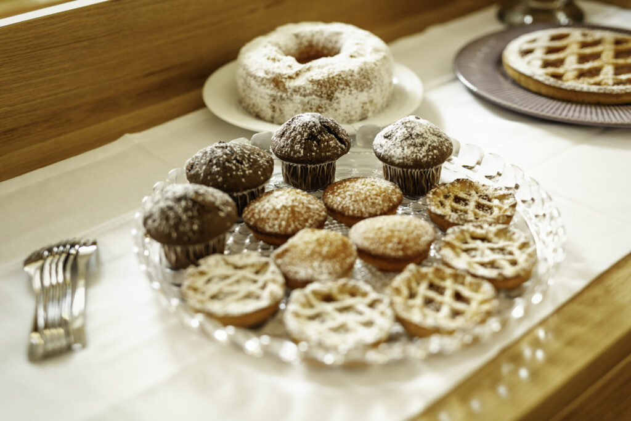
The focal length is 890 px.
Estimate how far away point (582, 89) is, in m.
1.02
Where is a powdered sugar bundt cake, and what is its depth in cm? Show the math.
Location: (315, 73)
Endpoints: (236, 75), (392, 70)
Size in the image = √((392 − 236)² + (75 − 70)²) = 156 px
Physical size ≈ 17.3 cm
Depth = focal length × physical size ÷ size in the image = 890 × 17.3 ÷ 156 = 98.7 cm
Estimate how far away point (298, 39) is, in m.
1.08
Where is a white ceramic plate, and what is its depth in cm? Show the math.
Location: (241, 118)
Endpoints: (204, 101), (421, 99)
Size in the image = √((421 − 204)² + (101 − 99)²) = 217 px
Physical size ≈ 25.5 cm
Depth = focal length × physical size ÷ size in the image = 890 × 25.5 ÷ 217 = 104.6 cm
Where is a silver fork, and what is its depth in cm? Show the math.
Location: (45, 305)
Endpoints: (43, 248), (47, 357)
Size in the image = √((47 − 43)² + (357 − 248)²) = 109 px
Physical size ≈ 8.8 cm
Depth = focal length × physical size ÷ size in the image = 890 × 8.8 ÷ 109 = 71.9 cm
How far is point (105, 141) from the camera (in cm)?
100.5
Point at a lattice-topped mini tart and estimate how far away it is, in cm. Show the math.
Location: (440, 299)
Endpoints: (388, 294), (496, 301)
Size in the image = √((496 − 388)² + (301 − 294)²) = 108 px
Physical size ≈ 8.5 cm
Depth = focal length × physical size ÷ size in the image = 890 × 8.5 ÷ 108 = 70.0 cm
